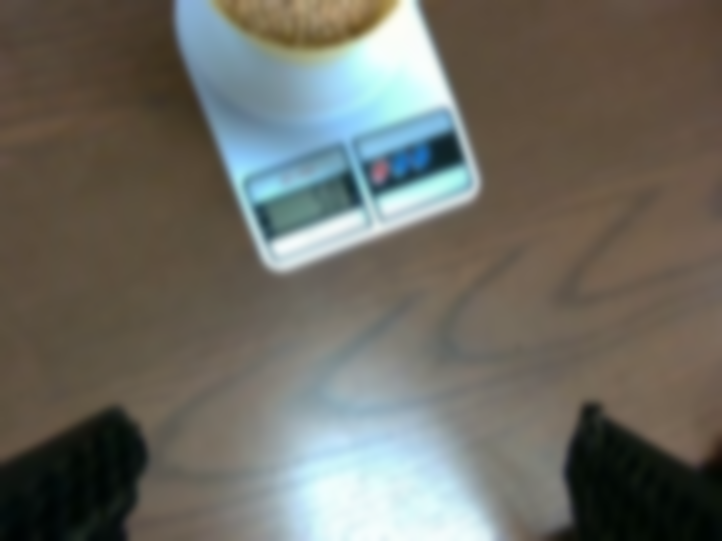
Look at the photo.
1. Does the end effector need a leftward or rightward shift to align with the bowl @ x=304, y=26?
left
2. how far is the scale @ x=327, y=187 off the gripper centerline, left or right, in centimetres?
2.1 to the left
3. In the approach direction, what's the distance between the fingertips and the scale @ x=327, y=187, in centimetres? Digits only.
23.1
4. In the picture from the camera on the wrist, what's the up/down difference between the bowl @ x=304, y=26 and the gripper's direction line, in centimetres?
7.6 up
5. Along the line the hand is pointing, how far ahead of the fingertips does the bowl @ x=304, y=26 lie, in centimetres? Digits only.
23.7
